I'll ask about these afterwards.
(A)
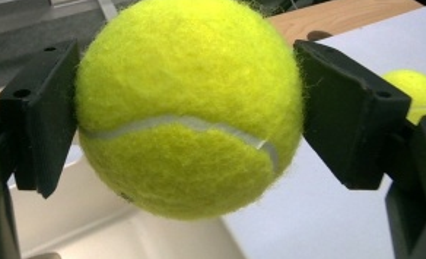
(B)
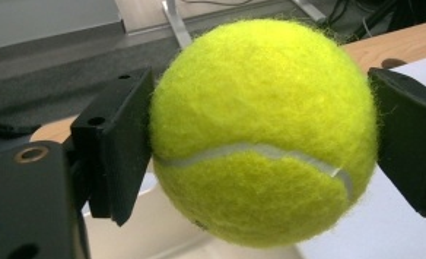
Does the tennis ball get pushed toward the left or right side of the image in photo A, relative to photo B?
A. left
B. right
A
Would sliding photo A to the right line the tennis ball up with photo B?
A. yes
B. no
A
